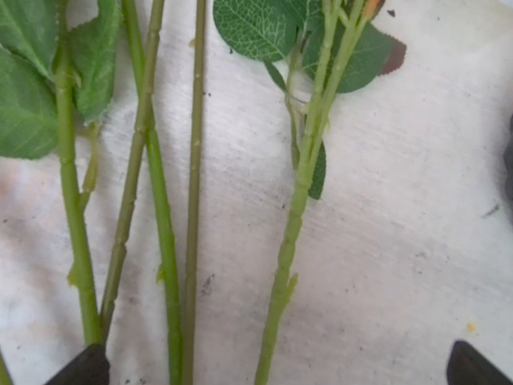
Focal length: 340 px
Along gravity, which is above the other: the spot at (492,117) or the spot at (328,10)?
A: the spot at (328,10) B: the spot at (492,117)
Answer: A
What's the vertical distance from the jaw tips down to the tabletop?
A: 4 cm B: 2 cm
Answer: A
